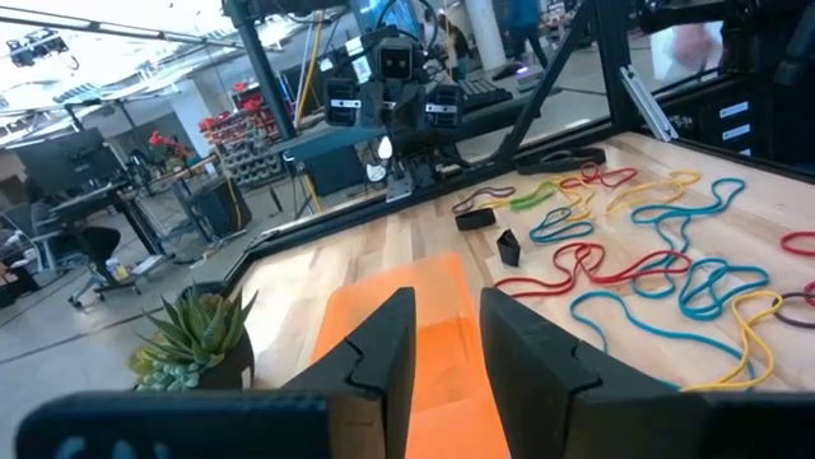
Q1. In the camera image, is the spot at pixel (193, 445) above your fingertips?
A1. No.

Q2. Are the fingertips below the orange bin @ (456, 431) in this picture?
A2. No.

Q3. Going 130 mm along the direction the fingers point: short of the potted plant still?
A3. Yes.

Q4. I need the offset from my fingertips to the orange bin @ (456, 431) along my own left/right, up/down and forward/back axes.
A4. 16 mm to the right, 135 mm down, 89 mm forward.

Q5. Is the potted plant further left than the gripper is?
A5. Yes.

